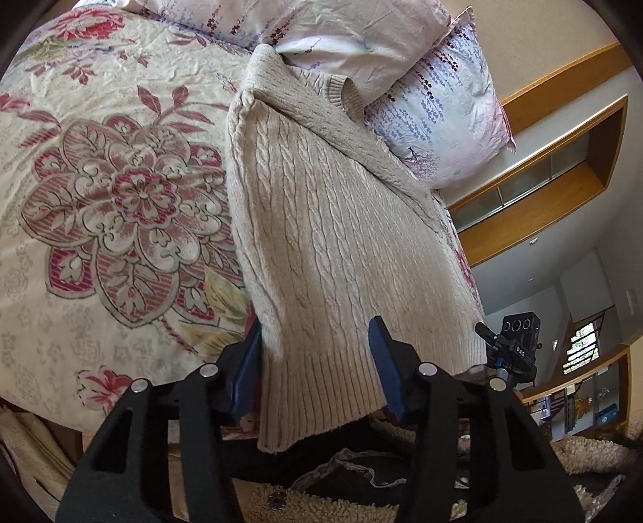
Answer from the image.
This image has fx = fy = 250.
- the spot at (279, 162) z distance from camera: 7.0 in
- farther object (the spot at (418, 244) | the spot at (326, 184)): the spot at (418, 244)
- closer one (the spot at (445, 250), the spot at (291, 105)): the spot at (291, 105)
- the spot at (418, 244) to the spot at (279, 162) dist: 10.1 in
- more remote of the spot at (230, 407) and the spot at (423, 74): the spot at (423, 74)
